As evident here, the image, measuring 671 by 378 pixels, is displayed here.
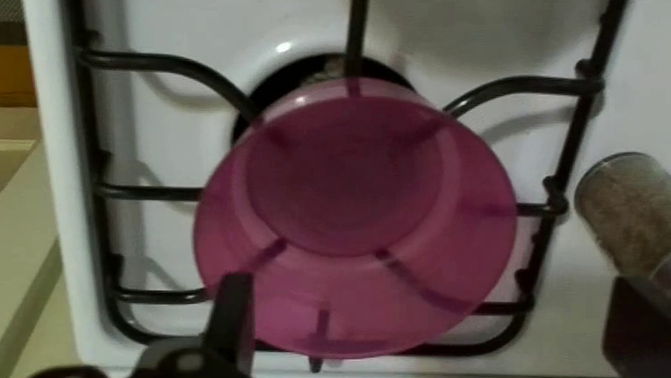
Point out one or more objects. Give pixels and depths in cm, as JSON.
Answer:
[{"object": "translucent pink bowl", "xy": [353, 199], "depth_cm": 29.0}]

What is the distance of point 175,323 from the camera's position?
0.357 meters

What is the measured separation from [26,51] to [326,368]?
1.085 meters

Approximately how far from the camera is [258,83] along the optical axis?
313 mm

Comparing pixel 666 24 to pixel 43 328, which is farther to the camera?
pixel 43 328

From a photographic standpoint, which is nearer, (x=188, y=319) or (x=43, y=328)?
(x=188, y=319)

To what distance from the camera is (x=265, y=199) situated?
28.5cm

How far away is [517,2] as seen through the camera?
302 millimetres

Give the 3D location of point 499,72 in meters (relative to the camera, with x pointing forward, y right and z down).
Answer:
(0.318, 0.077, -0.055)

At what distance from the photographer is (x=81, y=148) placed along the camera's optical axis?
297mm

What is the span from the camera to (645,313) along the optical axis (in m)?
0.144

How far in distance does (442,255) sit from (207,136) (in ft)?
0.419

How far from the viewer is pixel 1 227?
641mm

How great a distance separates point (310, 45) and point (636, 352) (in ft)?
0.672

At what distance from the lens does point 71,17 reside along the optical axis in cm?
27.4

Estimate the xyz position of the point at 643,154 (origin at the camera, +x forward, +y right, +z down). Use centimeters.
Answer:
(32.3, 14.6, -1.6)

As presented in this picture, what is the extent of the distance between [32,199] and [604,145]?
0.582 m

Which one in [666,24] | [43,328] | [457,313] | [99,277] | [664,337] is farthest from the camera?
[43,328]
